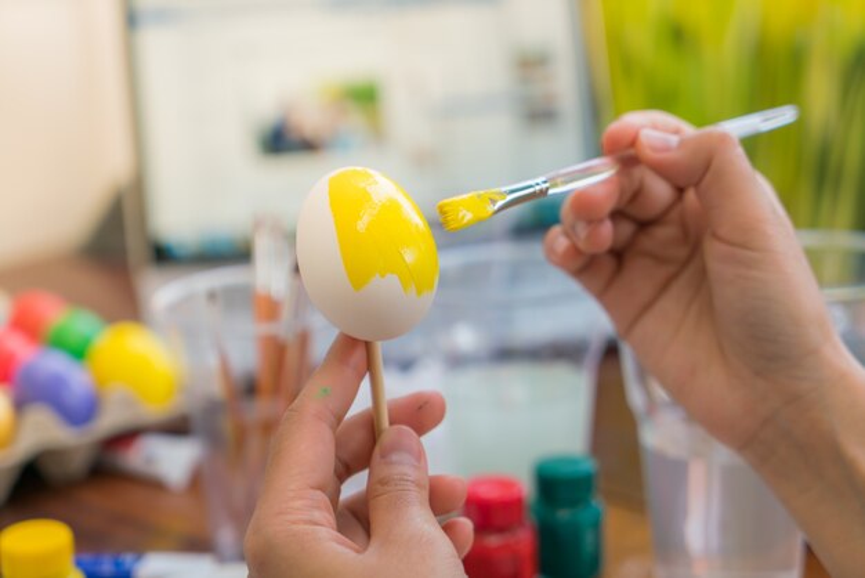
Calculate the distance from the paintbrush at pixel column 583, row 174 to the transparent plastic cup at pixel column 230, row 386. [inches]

7.2 inches

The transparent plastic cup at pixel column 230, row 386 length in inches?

4.8 inches

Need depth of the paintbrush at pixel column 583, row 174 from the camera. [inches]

23.4 inches

